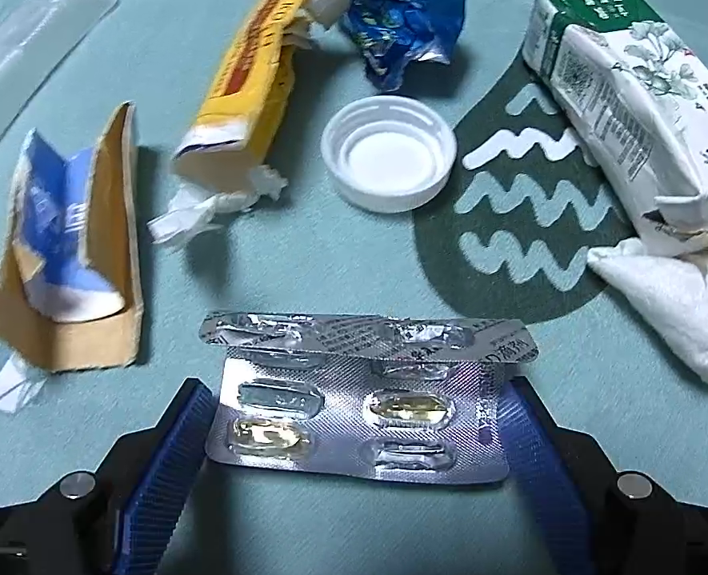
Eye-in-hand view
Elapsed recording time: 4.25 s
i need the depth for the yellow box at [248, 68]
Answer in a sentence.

The estimated depth of the yellow box at [248, 68] from the camera is 13.1 centimeters.

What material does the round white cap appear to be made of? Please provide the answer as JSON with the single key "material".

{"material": "plastic"}

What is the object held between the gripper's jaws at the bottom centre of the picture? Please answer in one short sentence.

It is a partly used blister pack of capsules.

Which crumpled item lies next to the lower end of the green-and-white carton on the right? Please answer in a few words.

A crumpled white tissue

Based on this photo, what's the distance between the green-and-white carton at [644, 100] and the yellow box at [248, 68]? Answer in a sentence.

The straight-line distance between the green-and-white carton at [644, 100] and the yellow box at [248, 68] is 11.5 centimeters.

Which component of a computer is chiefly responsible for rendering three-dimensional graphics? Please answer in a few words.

The graphics processing unit (GPU)

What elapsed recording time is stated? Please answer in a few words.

4.25 s

